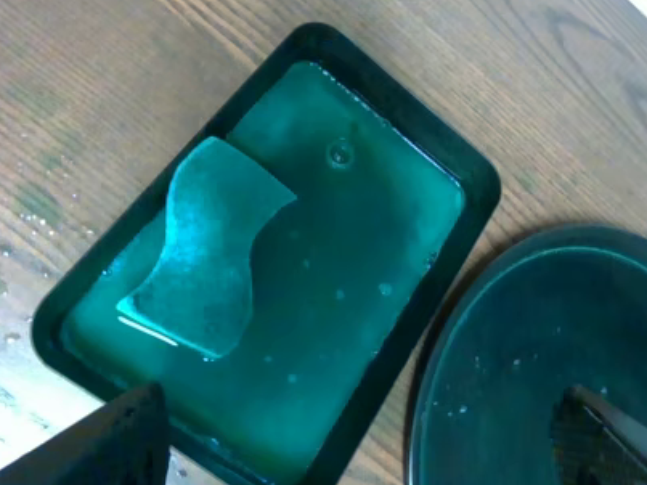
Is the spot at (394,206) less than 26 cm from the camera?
no

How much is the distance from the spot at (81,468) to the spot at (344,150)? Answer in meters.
It comes to 0.326 m.

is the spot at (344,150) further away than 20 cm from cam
yes

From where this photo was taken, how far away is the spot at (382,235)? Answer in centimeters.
It's about 37.5 cm away.

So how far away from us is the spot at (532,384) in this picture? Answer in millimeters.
Approximately 387 mm.

